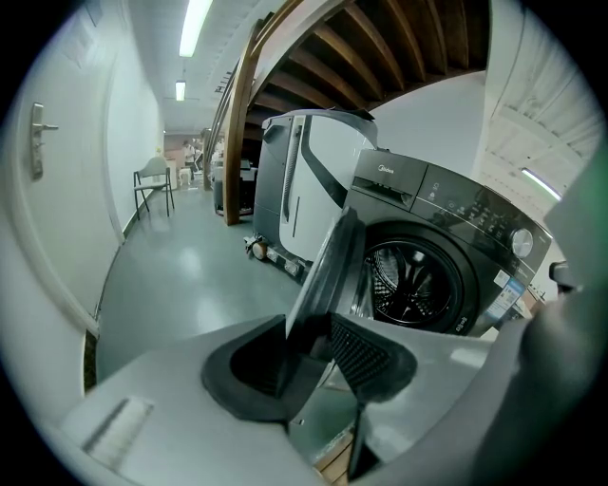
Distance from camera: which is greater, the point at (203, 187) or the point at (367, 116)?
The point at (203, 187)

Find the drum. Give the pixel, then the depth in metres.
(412, 286), 0.68 meters

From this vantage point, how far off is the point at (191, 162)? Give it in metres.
2.53 meters

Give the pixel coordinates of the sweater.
I don't see the sweater anywhere in the frame.

